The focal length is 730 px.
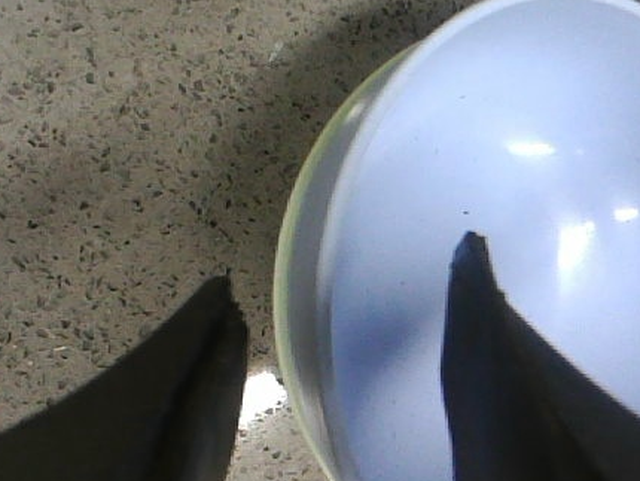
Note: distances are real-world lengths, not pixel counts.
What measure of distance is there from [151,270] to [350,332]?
0.193ft

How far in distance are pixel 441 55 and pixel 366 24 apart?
0.058m

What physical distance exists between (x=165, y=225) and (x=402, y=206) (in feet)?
0.219

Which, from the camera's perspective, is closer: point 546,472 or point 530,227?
point 546,472

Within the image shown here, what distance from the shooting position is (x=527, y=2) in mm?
146

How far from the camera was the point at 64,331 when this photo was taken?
0.672 ft

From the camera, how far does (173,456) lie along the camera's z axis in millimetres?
85

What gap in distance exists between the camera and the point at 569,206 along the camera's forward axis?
21.2 centimetres

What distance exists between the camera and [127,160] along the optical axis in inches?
8.14

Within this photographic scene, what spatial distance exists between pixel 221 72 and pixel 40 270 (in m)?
0.073

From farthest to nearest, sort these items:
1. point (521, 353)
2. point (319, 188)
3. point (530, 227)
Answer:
point (530, 227)
point (319, 188)
point (521, 353)

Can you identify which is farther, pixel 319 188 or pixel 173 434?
pixel 319 188

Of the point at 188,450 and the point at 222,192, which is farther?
the point at 222,192

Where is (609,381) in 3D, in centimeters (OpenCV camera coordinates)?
(8.1, 3.9, 20.6)

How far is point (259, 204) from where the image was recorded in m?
0.213

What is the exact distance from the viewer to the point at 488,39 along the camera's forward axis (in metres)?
0.165

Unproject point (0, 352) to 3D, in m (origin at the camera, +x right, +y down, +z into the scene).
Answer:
(-0.083, 0.029, 0.202)

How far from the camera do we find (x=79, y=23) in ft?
0.669

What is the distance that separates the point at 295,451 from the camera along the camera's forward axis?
216mm

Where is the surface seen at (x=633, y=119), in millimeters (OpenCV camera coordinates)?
(82, -31, 185)

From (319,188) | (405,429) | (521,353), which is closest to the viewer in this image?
(521,353)

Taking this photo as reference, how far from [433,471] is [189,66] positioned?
0.128 meters
